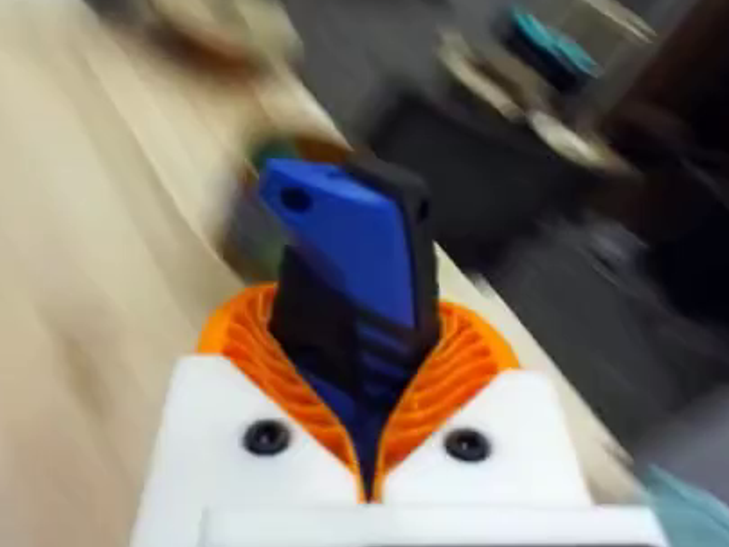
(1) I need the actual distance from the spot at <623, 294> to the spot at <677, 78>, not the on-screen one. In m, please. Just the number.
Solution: 1.10
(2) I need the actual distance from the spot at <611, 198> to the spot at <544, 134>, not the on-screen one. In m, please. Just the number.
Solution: 0.56
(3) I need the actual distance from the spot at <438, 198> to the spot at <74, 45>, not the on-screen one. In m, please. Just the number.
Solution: 0.71
